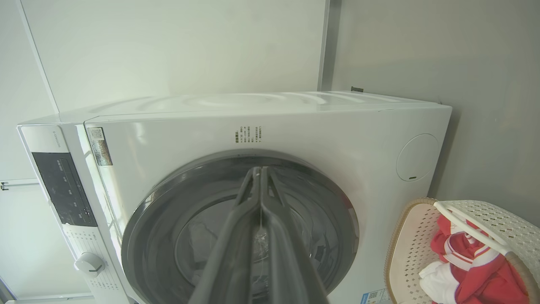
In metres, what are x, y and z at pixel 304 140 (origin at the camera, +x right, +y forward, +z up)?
(0.069, 0.403, 0.056)

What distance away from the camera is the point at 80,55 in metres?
0.778

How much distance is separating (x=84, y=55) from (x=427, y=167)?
1216 millimetres

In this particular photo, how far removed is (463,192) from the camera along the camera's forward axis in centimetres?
43.1

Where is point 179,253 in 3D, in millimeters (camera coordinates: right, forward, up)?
(-200, 462, -188)

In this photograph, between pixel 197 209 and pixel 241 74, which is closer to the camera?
pixel 197 209

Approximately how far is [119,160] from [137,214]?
10.4cm

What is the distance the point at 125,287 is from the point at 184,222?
0.868ft

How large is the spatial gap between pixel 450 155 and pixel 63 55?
4.344 feet

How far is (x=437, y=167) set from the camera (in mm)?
488

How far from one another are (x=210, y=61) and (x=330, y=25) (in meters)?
0.536

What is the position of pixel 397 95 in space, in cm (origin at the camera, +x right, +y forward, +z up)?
(37.6, 59.9, 21.6)

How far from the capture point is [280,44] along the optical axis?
867mm

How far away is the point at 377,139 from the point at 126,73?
958 millimetres

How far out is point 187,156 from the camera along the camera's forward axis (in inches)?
15.06

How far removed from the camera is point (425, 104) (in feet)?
1.476

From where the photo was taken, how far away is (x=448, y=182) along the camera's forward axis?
0.465 metres

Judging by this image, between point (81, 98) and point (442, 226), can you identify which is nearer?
point (442, 226)

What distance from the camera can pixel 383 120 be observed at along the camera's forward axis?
41.1cm

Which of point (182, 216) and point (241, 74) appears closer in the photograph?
point (182, 216)

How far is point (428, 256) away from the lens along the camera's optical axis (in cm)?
46.9
